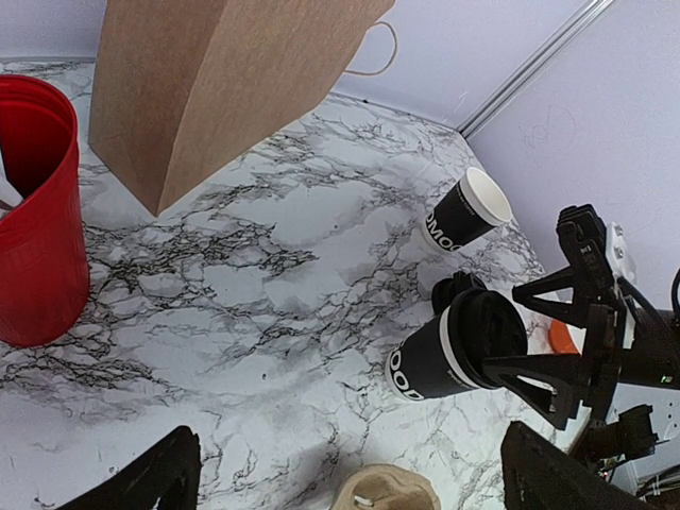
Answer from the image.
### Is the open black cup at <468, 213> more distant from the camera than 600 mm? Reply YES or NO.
NO

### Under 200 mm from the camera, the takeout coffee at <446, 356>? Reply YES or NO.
NO

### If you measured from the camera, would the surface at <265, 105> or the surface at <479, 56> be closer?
It looks like the surface at <265, 105> is nearer.

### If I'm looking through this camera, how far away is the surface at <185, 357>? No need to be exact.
I'd say 256 mm.

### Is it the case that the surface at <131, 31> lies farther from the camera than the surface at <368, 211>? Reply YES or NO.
NO

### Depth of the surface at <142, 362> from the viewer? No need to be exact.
235 mm or so.

